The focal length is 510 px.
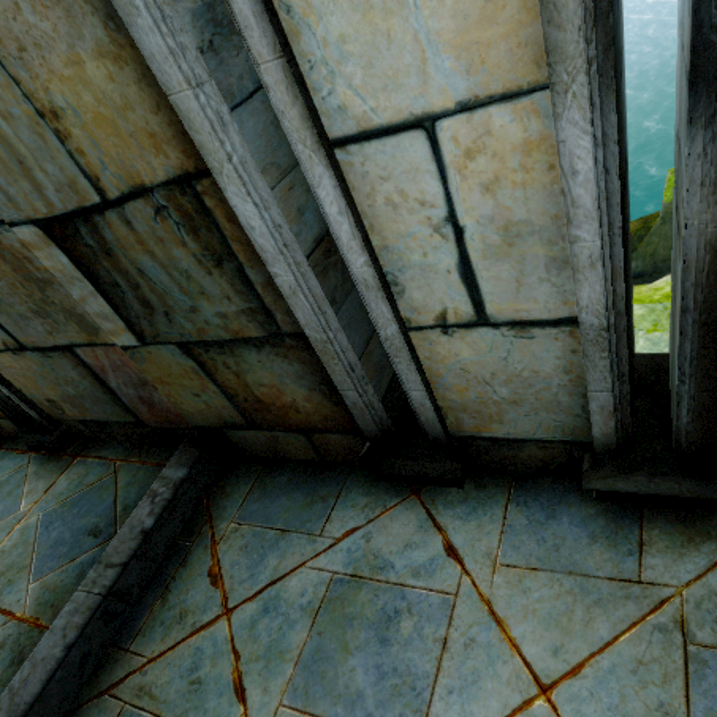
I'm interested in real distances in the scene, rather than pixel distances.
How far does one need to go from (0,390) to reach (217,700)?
2.62 meters

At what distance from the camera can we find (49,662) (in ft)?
7.12

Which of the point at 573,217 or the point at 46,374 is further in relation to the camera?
the point at 46,374

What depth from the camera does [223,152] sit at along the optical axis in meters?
1.50

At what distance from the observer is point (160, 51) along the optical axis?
4.45ft

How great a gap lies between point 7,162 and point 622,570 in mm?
2569

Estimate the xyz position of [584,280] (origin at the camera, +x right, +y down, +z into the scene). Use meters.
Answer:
(0.62, -0.21, 1.32)

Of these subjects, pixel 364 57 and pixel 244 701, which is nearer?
pixel 364 57

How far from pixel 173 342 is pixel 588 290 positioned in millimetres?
1774

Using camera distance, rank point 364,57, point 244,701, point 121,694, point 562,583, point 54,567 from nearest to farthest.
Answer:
point 364,57 < point 562,583 < point 244,701 < point 121,694 < point 54,567

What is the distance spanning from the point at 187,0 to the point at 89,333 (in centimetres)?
168

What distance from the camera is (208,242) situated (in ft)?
6.02

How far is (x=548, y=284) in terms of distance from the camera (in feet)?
4.65

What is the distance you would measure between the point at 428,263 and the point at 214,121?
2.29 ft

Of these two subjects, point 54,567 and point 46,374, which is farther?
point 46,374

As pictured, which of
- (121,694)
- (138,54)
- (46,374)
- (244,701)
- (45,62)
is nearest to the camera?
(138,54)

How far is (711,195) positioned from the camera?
3.46ft

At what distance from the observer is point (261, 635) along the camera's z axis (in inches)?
80.5

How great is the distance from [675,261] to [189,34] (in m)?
1.53

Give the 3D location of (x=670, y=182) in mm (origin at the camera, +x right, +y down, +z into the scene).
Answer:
(7302, -4092, 11200)

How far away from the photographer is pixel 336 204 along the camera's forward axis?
1463 mm

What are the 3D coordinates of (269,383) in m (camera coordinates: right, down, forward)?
(-0.38, 0.12, 2.32)

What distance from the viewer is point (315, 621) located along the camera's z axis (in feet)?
6.54
